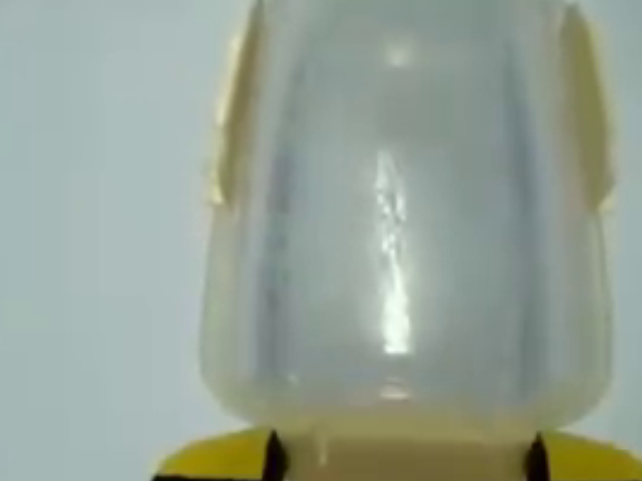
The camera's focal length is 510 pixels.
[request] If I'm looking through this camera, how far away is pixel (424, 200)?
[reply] The depth is 18.4 cm.
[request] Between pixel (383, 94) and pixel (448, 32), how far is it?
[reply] Somewhere around 4.2 cm.
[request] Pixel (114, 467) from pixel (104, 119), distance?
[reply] I get 16.8 cm.
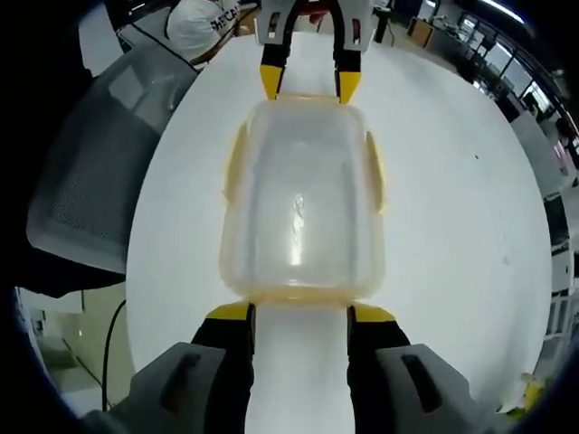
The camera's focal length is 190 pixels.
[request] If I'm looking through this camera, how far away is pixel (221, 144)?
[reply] The depth is 22.9 cm.
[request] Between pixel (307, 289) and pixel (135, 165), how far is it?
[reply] Somewhere around 36.8 cm.
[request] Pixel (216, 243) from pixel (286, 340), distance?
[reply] I get 12.2 cm.
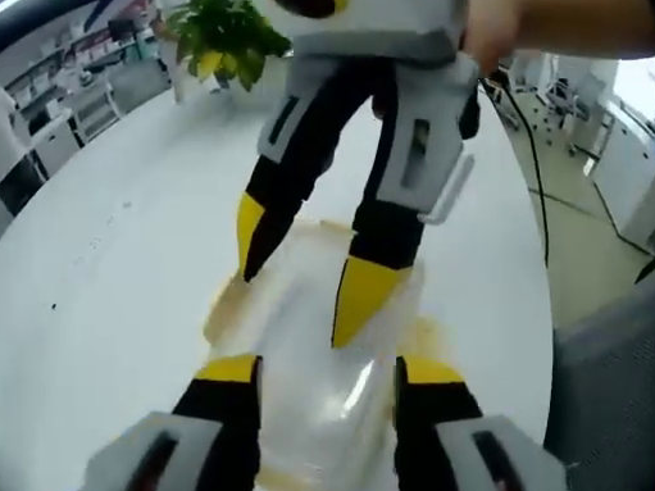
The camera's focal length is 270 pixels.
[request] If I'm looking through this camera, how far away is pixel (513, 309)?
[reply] The depth is 22.5 cm.
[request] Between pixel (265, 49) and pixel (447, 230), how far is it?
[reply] Somewhere around 46.7 cm.
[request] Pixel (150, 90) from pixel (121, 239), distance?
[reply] I get 262.7 cm.
